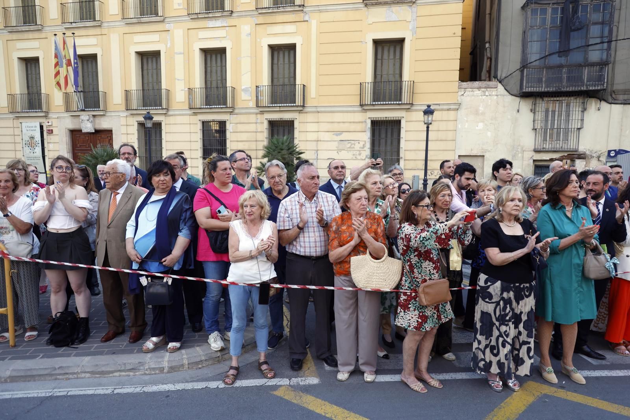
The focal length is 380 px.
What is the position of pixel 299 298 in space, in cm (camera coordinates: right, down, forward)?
(-16, 90, 387)

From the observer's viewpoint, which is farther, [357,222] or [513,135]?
[513,135]

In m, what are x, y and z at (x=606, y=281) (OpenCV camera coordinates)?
(3.34, 0.82, 4.36)

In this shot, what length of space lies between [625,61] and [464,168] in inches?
595

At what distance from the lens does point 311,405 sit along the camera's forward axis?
3.23 metres

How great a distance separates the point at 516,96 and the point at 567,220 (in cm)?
1448

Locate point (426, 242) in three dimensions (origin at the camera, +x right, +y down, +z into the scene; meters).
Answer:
(0.96, 0.28, 3.29)

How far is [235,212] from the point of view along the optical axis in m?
4.21

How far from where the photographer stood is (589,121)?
15461mm

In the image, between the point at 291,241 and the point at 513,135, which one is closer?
the point at 291,241

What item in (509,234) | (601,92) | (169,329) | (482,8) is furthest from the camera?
(482,8)

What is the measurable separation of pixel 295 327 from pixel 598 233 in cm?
340

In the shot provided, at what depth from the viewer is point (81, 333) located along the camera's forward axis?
4.30 meters

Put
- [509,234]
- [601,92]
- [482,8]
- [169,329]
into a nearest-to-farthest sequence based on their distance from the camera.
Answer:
[509,234]
[169,329]
[601,92]
[482,8]

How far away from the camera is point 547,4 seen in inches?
595

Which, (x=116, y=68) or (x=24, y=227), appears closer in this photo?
(x=24, y=227)

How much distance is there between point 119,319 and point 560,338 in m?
4.90

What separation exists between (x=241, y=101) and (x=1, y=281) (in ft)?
49.0

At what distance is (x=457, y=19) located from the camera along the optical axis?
52.0 feet

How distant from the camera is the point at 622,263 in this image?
423cm

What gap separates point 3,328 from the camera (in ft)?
14.8

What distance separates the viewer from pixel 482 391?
343cm

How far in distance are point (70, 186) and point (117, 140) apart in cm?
1691
